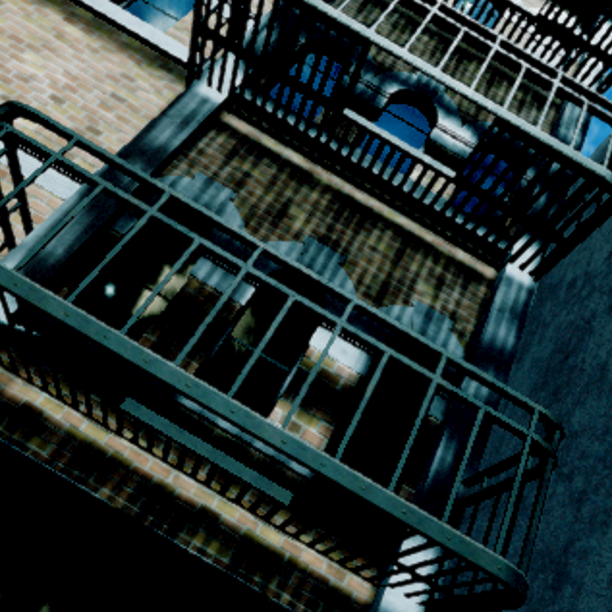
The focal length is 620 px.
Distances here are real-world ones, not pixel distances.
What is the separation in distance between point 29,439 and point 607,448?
473 cm

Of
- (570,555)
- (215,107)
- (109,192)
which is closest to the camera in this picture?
(109,192)

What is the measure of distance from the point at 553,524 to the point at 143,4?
6246 mm

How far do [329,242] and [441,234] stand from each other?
1.00 meters

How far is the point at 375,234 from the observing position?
16.4 feet

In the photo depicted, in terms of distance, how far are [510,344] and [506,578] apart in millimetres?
2314

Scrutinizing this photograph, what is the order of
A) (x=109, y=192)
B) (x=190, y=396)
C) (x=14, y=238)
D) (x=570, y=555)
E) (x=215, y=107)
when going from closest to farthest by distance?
(x=190, y=396) < (x=109, y=192) < (x=14, y=238) < (x=215, y=107) < (x=570, y=555)

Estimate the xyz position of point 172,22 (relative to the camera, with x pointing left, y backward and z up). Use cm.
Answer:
(124, -577, 271)

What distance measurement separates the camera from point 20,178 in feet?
12.0

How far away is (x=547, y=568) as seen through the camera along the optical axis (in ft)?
18.2

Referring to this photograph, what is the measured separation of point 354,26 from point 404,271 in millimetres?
1898

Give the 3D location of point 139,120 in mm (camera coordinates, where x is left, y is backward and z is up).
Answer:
(1304, -4946, 1499)

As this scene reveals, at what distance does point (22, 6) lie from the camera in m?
5.18

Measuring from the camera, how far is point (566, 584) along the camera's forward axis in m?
5.16

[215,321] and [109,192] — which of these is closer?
[109,192]

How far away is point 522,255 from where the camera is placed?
506 cm

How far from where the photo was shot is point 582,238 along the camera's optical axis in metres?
4.37

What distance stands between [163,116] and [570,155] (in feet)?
9.99

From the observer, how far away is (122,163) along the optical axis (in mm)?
3050

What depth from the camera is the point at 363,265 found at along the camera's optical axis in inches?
190

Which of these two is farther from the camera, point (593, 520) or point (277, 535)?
point (593, 520)

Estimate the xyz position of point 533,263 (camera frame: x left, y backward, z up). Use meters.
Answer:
(-1.94, -5.05, 0.37)

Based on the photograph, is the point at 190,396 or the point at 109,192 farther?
the point at 109,192
